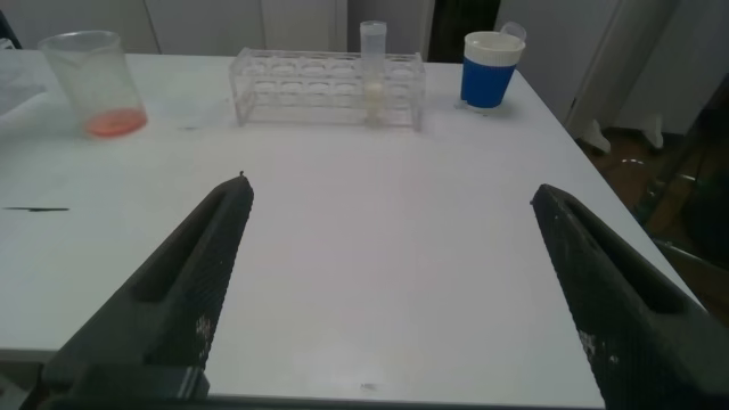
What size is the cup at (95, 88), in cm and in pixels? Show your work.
Physical size ≈ 12.4 cm
Edge pixels: (75, 32), (112, 137)
Size in pixels = √((112 − 75)² + (137 − 32)²) = 111 px
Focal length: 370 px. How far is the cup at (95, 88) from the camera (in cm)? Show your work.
Depth = focal length × physical size ÷ size in pixels = 370 × 12.4 ÷ 111 = 41.3 cm
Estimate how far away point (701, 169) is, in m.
1.414
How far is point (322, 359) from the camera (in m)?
0.250
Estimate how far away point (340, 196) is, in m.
0.377
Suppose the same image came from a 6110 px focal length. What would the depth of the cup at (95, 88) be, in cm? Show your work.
Depth = focal length × physical size ÷ size in pixels = 6110 × 12.4 ÷ 111 = 682.6 cm
